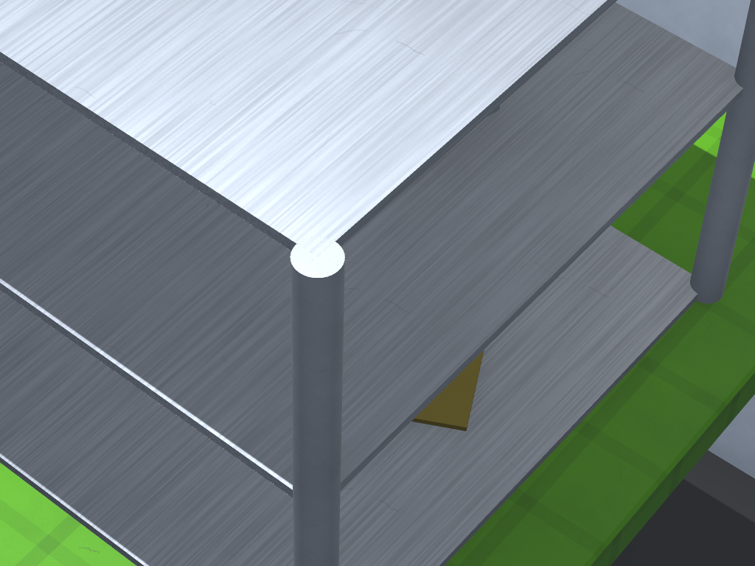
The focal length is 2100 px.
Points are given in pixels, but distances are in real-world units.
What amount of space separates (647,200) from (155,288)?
1.110 feet

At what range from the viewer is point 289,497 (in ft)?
3.18

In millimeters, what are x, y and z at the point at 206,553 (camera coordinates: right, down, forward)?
(-77, 122, 948)

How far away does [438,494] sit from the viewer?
97.1 centimetres

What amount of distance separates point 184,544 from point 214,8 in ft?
0.96

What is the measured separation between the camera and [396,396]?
2.712ft

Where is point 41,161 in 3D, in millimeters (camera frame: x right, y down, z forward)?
(-145, -53, 903)

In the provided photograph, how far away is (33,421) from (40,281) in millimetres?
150

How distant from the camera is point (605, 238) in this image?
107.6cm

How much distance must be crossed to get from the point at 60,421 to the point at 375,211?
0.34 metres

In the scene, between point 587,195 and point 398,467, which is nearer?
point 587,195

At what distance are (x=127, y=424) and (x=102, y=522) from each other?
0.06 metres

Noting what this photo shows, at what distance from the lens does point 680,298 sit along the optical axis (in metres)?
1.05

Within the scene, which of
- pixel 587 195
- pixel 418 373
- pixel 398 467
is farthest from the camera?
pixel 398 467

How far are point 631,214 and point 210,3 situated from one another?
0.39 m

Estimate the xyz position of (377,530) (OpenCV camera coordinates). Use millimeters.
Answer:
(0, 113, 958)

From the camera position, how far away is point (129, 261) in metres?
0.87

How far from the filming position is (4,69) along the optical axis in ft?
3.08

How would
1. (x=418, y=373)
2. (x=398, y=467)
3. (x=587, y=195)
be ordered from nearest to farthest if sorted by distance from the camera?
(x=418, y=373), (x=587, y=195), (x=398, y=467)

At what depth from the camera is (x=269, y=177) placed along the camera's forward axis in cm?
70.3

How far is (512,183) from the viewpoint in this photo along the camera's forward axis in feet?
2.96

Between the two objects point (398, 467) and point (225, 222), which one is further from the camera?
point (398, 467)
